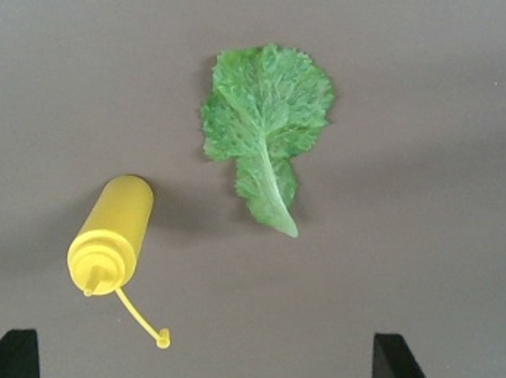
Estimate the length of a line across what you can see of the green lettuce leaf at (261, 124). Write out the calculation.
Real size ≈ 14.1 cm
Edges: (242, 196), (283, 48)
Size in pixels = sqrt((283 - 242)^2 + (196 - 48)^2) = 154 px
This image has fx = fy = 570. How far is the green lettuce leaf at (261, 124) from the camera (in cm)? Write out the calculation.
Distance = focal length * real size / size in pixels = 570 * 14.1 / 154 = 52.2 cm
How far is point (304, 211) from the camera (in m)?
0.549
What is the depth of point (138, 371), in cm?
58.1
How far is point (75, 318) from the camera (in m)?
0.562
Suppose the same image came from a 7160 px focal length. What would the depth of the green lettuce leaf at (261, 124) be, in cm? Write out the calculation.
Distance = focal length * real size / size in pixels = 7160 * 14.1 / 154 = 655.6 cm
